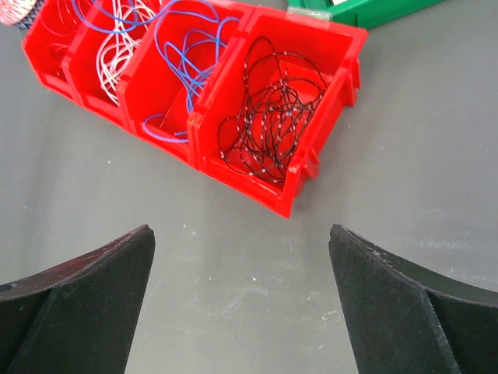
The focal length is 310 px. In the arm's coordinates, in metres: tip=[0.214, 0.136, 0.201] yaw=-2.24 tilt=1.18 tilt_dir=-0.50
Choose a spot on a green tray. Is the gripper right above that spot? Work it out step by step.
Green tray: pixel (362, 13)
Where the gripper would land: (314, 254)
Error right in the picture: about 0.073 m
Error up in the picture: about 0.236 m
Picture right, in the arm's axes = (cos(yaw), sin(yaw)) = (cos(-2.24), sin(-2.24)) = (-0.620, -0.784)
Picture up, in the arm's axes = (-sin(yaw), cos(yaw)) = (0.784, -0.620)
Move = error right * picture right + error up * picture up = 0.073 * (-0.620, -0.784) + 0.236 * (0.784, -0.620) = (0.140, -0.204) m
New position = tip + move = (0.214, 0.136) + (0.140, -0.204) = (0.354, -0.068) m
Distance to move = sqrt(0.140^2 + (-0.204)^2) = 0.247 m
Lined up (within 0.02 m)? 0.247 >= 0.02, so no
